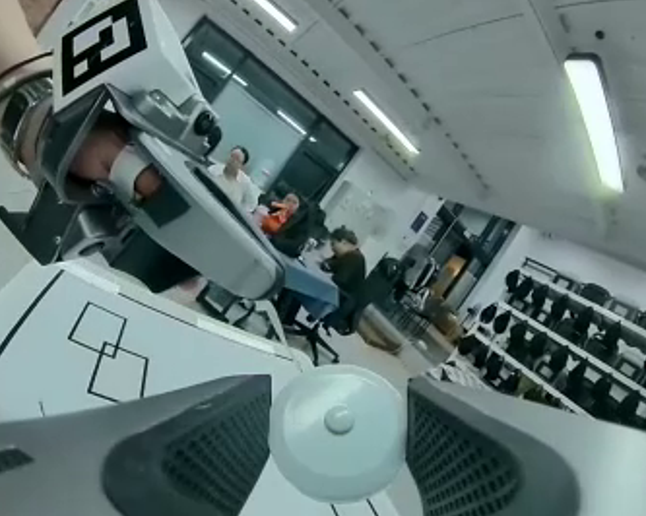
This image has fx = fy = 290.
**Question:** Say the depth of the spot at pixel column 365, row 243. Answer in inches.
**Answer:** approximately 209.0 in

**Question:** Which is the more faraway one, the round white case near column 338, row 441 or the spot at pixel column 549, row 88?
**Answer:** the spot at pixel column 549, row 88

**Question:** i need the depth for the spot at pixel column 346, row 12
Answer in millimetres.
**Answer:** approximately 2375 mm

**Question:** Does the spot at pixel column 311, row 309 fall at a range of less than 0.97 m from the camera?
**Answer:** no

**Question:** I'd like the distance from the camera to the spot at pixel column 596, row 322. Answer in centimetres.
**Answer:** approximately 206.1 cm

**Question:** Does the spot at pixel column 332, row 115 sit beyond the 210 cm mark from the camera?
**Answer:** yes

